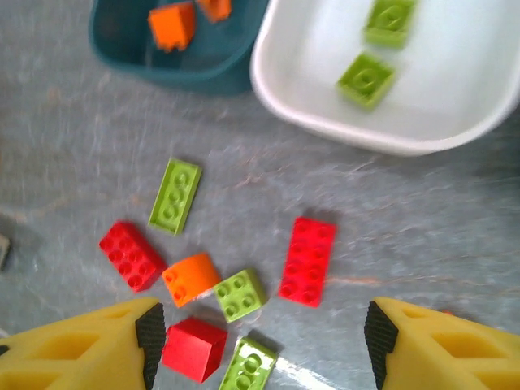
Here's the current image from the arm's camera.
Query: To reach the orange lego at pixel (x=191, y=277), which vertical direction in the picture must the red cube at pixel (x=193, y=348) travel? Format: JSON
Result: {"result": "up"}
Query: in the photo, which way should the gripper shift sideways to get out of the way of the orange lego at pixel (x=191, y=277)? Format: JSON
Result: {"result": "right"}
Query: Does the gripper overshoot the orange lego at pixel (x=191, y=277) with its fingertips when it advances 300 mm in its pointing direction? Format: JSON
Result: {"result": true}
Query: Does a move to the right take the gripper away from the small green brick at pixel (x=239, y=293)? Format: JSON
Result: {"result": true}
Query: The red cube at pixel (x=193, y=348) to the left of the fingertips? Format: JSON
Result: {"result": true}
